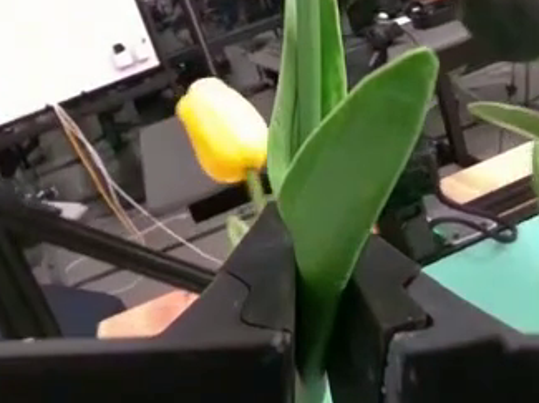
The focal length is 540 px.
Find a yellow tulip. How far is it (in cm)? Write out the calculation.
Pixel: (226, 126)
Edges: (193, 143), (257, 111)
Apparent size = √((257 - 193)² + (143 - 111)²) = 72 px
True size ≈ 3.0 cm
Distance = focal length · true size / apparent size = 540 · 3.0 / 72 = 22.5 cm
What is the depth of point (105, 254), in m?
0.473
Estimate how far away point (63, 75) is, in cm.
293.7
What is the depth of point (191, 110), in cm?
22.9
